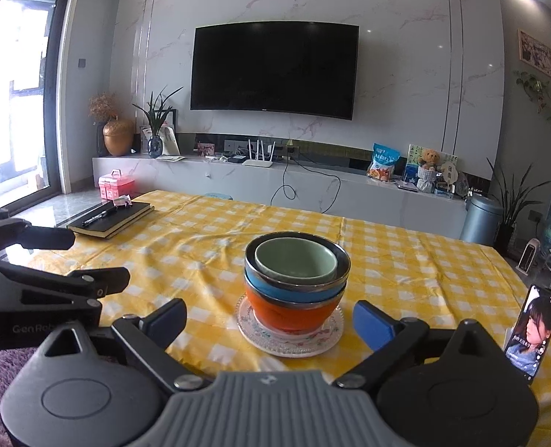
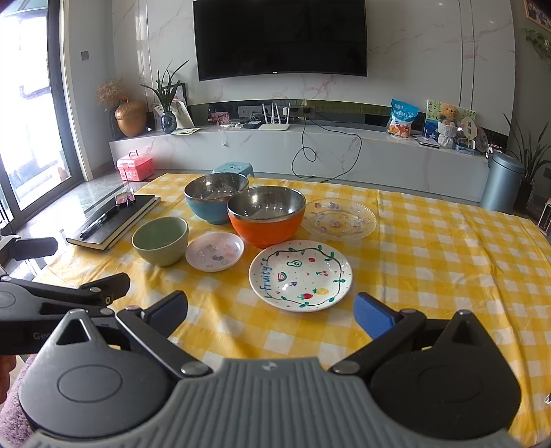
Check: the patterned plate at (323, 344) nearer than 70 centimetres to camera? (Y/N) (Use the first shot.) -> Y
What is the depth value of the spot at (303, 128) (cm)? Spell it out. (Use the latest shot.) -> one hundred sixty centimetres
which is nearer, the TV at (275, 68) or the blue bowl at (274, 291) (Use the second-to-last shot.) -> the blue bowl
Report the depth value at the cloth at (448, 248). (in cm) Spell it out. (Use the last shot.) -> forty centimetres
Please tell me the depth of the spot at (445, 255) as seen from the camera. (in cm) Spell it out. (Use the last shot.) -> thirty-eight centimetres
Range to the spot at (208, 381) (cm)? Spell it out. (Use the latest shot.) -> five centimetres
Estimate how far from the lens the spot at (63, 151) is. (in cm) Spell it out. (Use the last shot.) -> one hundred eighty-four centimetres
